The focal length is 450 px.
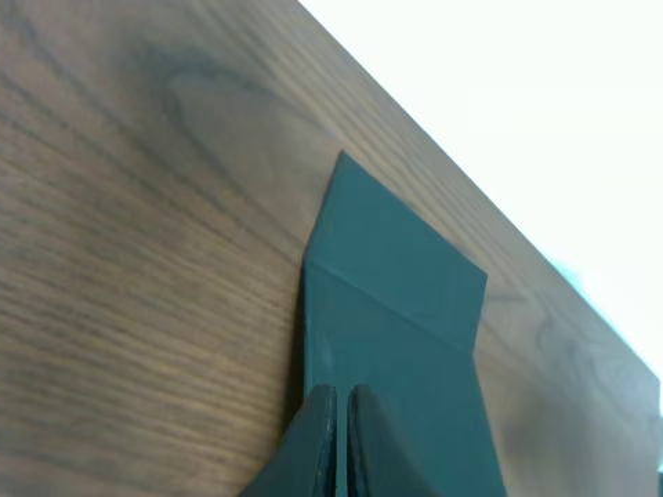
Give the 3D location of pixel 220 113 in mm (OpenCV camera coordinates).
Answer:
(-58, -71, 236)

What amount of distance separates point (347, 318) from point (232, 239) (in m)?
0.091

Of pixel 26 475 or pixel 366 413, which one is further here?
pixel 26 475

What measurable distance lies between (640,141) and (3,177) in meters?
0.410

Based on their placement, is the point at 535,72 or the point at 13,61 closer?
the point at 13,61

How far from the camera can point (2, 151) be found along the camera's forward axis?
0.171 meters

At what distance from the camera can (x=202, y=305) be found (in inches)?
8.78

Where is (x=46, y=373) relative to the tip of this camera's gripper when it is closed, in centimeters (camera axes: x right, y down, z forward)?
(-11.3, 1.5, 8.2)

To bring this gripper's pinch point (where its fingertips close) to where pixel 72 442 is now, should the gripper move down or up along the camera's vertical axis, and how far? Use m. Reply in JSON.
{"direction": "down", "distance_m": 0.045}

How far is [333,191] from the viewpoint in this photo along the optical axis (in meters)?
0.287

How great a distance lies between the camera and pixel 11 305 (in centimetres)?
17.1

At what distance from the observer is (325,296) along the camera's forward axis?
27.3 centimetres

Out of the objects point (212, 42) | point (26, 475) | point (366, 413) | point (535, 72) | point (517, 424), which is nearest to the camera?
point (366, 413)

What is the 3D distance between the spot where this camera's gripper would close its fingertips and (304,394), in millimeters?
167

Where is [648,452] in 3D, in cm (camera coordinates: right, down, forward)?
(55.6, 35.8, 76.8)

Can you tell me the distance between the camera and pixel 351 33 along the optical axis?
300 millimetres

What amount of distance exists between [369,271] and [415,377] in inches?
3.44

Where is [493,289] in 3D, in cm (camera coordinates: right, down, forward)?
(15.5, 3.9, 42.4)

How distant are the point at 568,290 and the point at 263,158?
0.462 metres

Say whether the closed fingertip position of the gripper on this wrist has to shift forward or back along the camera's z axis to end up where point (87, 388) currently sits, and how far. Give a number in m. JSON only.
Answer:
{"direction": "forward", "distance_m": 0.091}

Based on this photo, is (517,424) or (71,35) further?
(517,424)

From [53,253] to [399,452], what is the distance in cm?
17.0

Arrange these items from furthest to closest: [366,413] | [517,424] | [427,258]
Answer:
[517,424] > [427,258] > [366,413]

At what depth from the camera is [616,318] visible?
64.2 centimetres

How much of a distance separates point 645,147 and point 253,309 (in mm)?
331

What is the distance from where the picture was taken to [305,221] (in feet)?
0.892

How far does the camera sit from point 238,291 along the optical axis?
23.7cm
